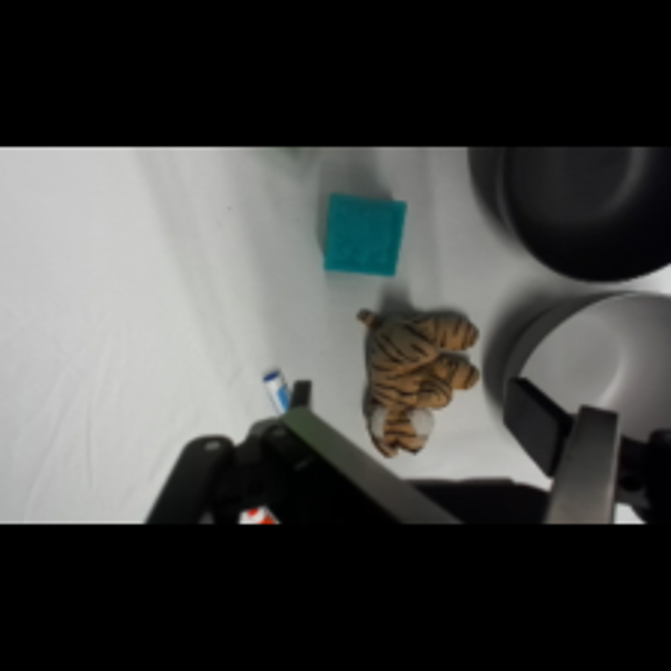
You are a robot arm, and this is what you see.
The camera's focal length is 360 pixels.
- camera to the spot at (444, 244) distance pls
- About 32.1 centimeters from the camera.
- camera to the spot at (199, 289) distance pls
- About 32.9 centimeters from the camera.
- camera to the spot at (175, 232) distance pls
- About 31.3 centimeters from the camera.
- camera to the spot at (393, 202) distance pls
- About 26.3 centimeters from the camera.
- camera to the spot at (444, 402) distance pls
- About 28.7 centimeters from the camera.
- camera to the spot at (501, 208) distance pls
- About 27.3 centimeters from the camera.
